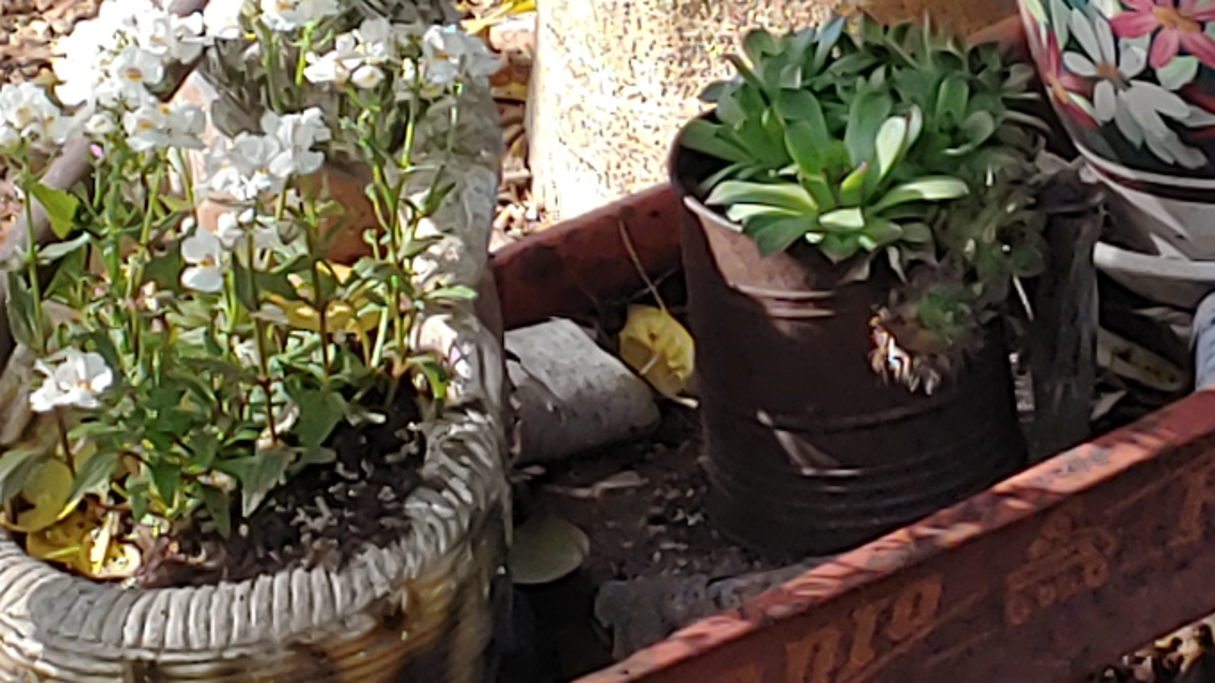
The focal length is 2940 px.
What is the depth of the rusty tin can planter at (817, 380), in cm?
219.7
